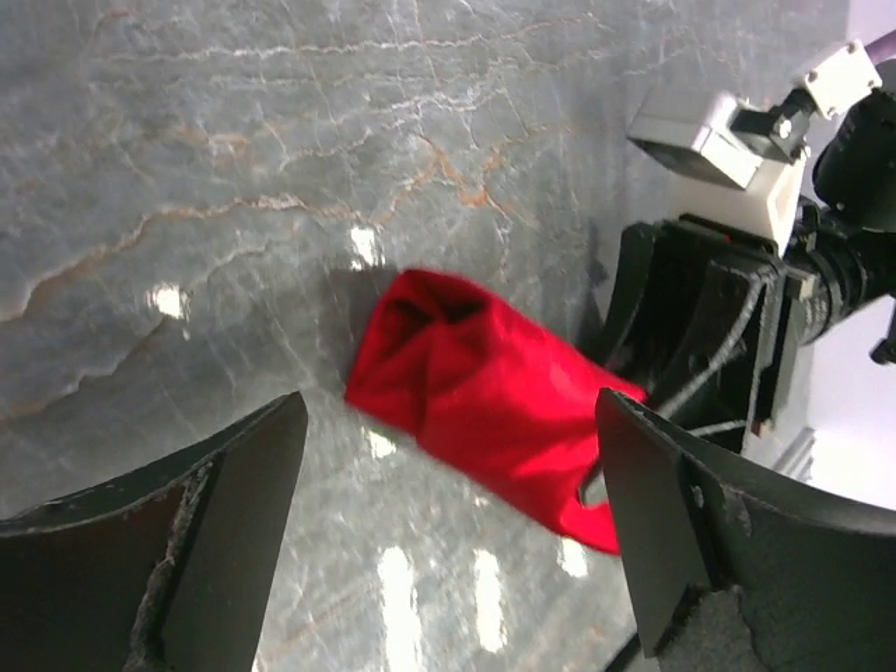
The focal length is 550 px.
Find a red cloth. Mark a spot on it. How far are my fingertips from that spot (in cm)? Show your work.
Where the fingertips would meet: pixel (449, 407), depth ~ 14.9 cm
Red cloth: pixel (493, 395), depth ~ 17.5 cm
Ahead = object depth - fingertip depth = 17.5 - 14.9 = 2.6 cm
Right of the fingertips ~ 1.4 cm
Down from the fingertips ~ 0.0 cm
Total distance = sqrt(ahead**2 + right**2 + down**2) = sqrt(2.6**2 + 1.4**2 + 0.0**2) = 3.0 cm
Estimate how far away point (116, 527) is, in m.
0.07
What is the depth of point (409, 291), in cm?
18.3
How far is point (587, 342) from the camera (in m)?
0.29
